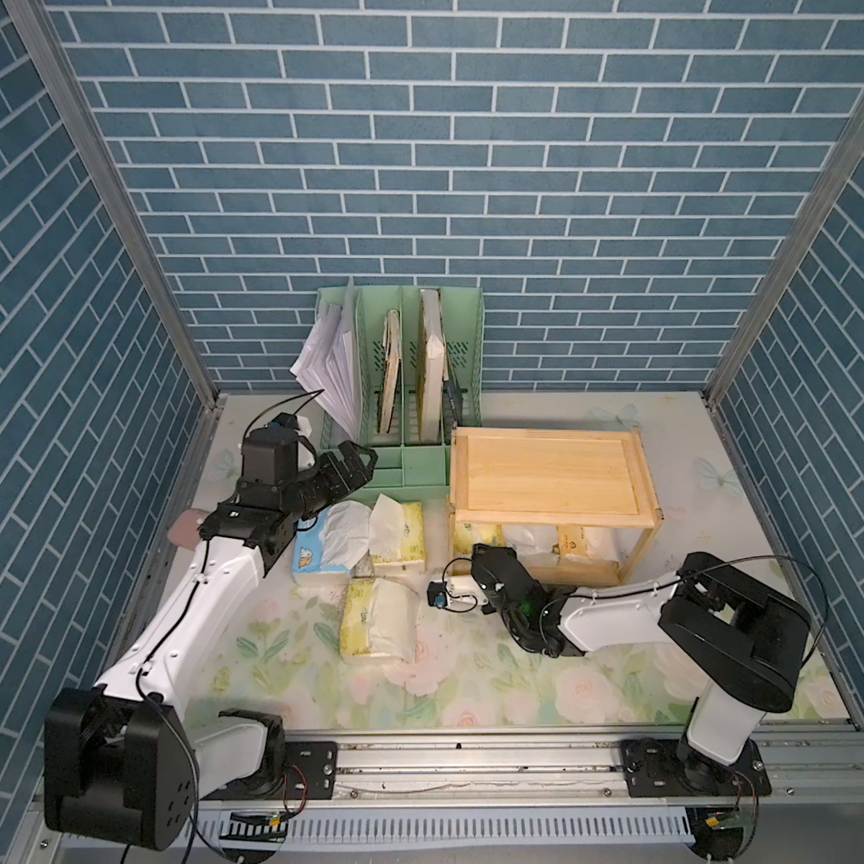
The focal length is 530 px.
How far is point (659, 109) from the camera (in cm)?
81.3
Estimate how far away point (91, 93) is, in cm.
79.3
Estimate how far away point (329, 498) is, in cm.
73.6
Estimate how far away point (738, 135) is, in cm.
84.8
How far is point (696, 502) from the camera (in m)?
1.06
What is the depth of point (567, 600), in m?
0.68
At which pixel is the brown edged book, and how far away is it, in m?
(393, 363), 1.011 m
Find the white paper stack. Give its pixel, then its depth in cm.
(327, 363), 92.3 cm
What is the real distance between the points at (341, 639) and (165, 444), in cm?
57.3
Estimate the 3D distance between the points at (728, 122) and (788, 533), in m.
0.74
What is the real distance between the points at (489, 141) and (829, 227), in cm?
60.8
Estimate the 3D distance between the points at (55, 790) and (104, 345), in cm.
70.0
